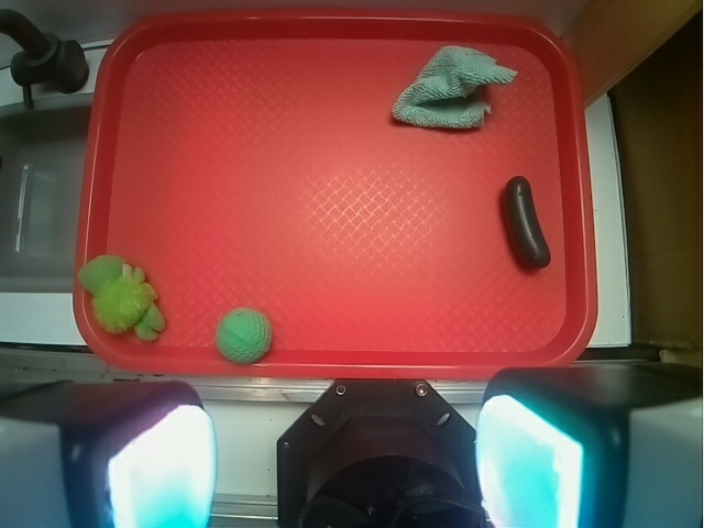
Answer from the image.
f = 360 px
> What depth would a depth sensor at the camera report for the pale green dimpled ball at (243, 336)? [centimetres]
27.4 cm
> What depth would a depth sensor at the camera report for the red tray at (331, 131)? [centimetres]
31.6 cm
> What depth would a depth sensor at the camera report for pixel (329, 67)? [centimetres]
32.2 cm
